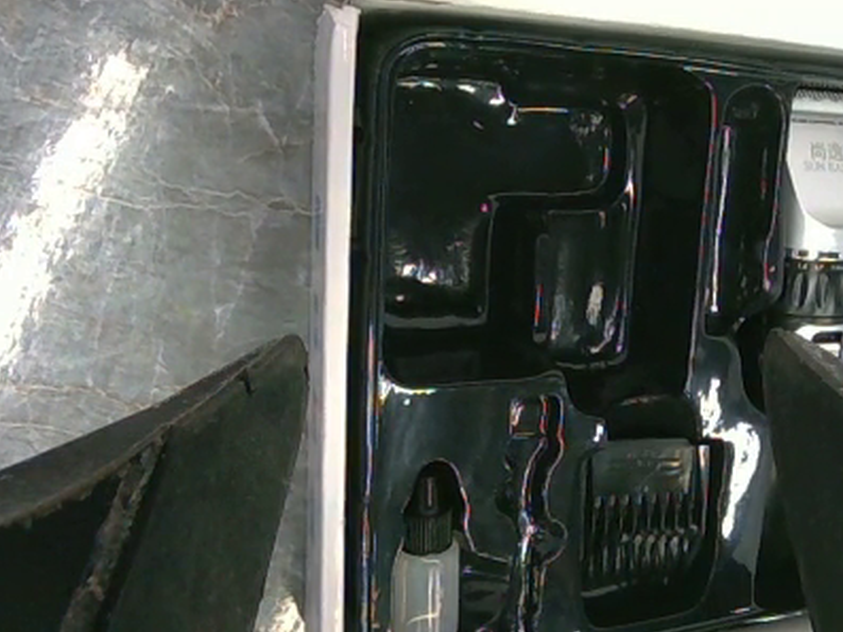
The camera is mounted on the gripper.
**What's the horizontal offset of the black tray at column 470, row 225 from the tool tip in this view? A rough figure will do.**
2cm left.

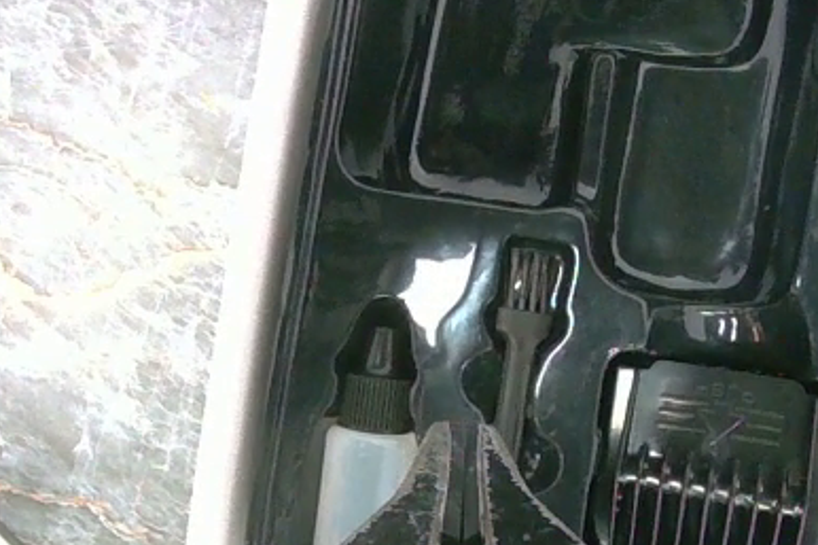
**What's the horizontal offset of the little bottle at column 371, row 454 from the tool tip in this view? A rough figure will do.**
2cm left.

